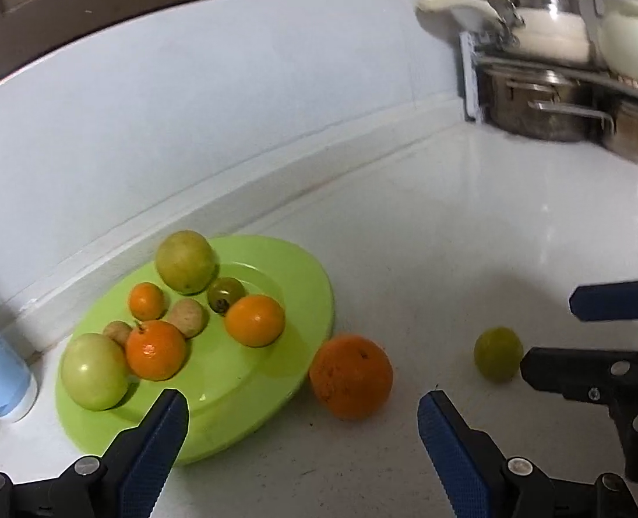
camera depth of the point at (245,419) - 16.5 cm
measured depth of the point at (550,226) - 28.3 cm
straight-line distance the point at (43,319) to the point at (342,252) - 29.0 cm
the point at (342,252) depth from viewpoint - 30.3 cm
